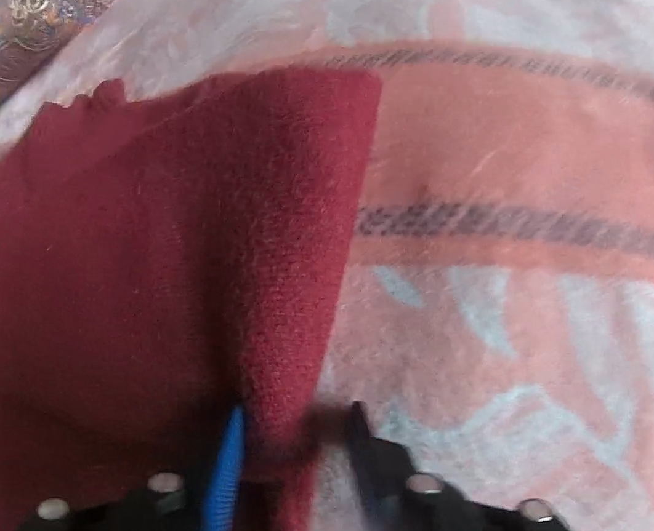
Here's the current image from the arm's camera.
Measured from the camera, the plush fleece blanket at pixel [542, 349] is 11.9 cm away.
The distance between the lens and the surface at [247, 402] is 11.6 cm.
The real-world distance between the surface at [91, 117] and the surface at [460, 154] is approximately 26.2 cm.
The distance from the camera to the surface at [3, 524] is 12.2 cm.
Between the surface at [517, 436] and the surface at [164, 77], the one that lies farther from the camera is the surface at [164, 77].
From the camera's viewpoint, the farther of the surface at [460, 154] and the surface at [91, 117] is the surface at [91, 117].
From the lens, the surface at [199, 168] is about 16.0 cm away.
